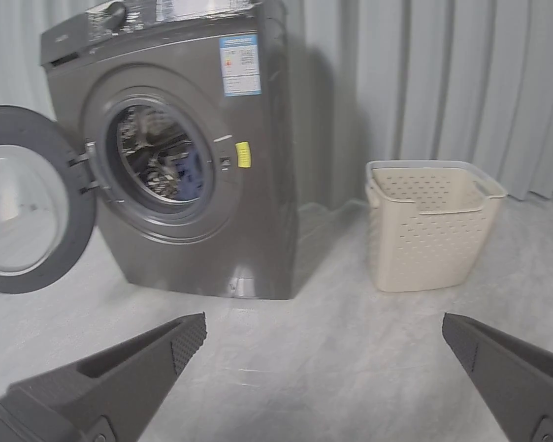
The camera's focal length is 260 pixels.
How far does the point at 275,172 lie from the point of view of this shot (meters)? ~0.55 meters
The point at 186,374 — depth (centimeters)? ~62 centimeters
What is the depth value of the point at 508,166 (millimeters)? ~922 millimeters
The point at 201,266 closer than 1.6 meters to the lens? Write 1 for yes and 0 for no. 1
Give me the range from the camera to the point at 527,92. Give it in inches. ~27 inches
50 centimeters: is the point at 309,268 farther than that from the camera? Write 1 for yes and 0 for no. 1
